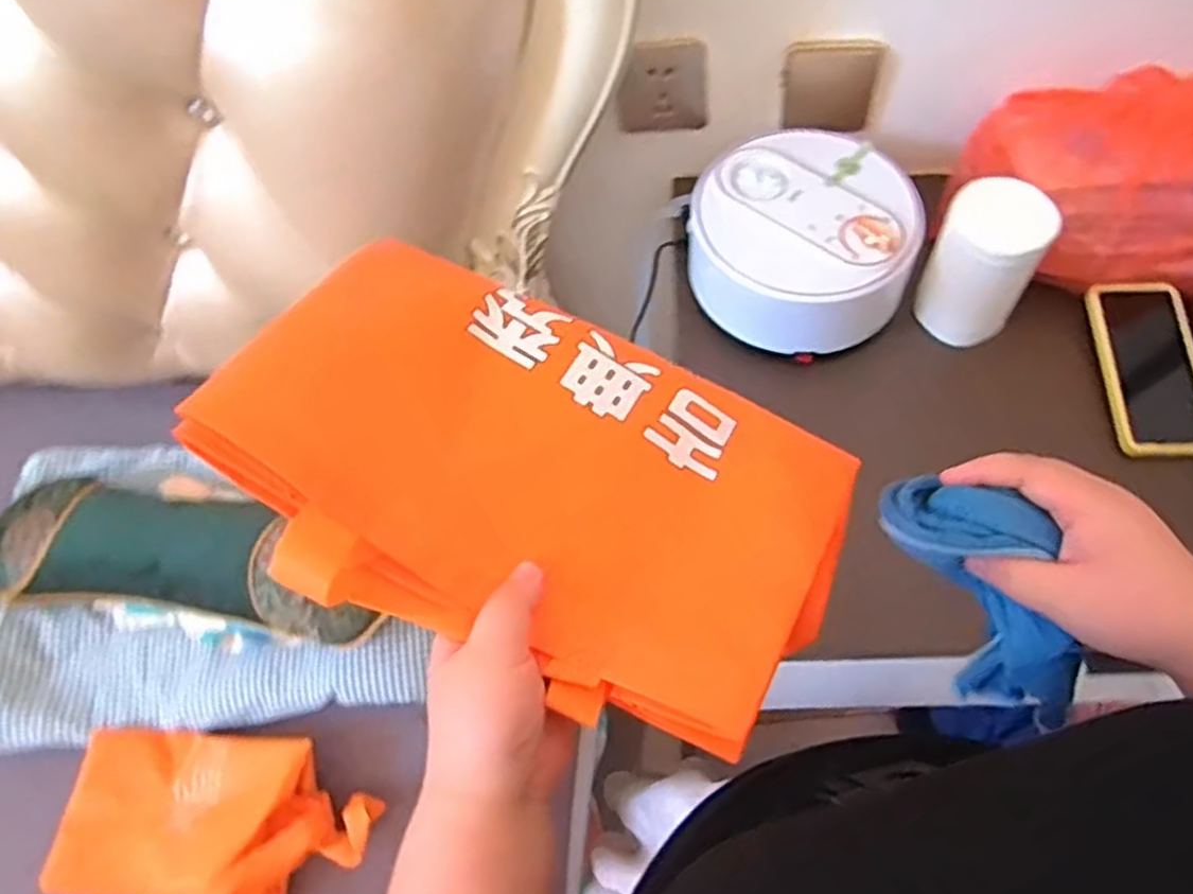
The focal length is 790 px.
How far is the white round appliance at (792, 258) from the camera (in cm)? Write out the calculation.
Opposite edges: (687, 240), (925, 240)
Actual span ≈ 21.8 cm
Apparent span = 925 − 687 = 238 px
Distance from the camera = focal length × actual span / apparent span = 790 × 21.8 / 238 = 72.4 cm
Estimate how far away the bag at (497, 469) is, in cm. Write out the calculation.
Opposite edges: (223, 364), (817, 637)
Actual span ≈ 31.0 cm
Apparent span = √((817 − 223)² + (637 − 364)²) = 654 px
Distance from the camera = focal length × actual span / apparent span = 790 × 31.0 / 654 = 37.4 cm
